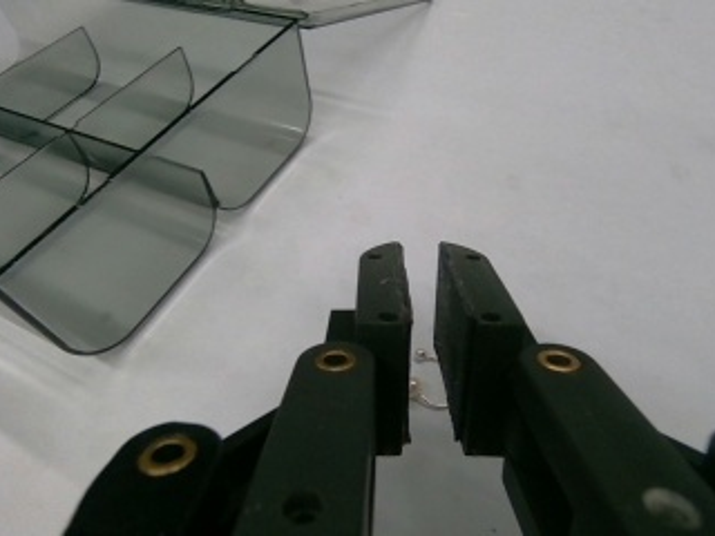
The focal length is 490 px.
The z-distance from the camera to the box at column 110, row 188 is 12.3 cm.
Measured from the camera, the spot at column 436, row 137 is 18.9 cm away.
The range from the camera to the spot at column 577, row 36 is 22.4 cm.
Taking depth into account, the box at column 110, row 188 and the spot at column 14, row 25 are 21.4 cm apart.
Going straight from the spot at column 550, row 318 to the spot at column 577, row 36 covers 16.0 cm.
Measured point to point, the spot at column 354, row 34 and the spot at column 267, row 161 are 10.9 cm apart.
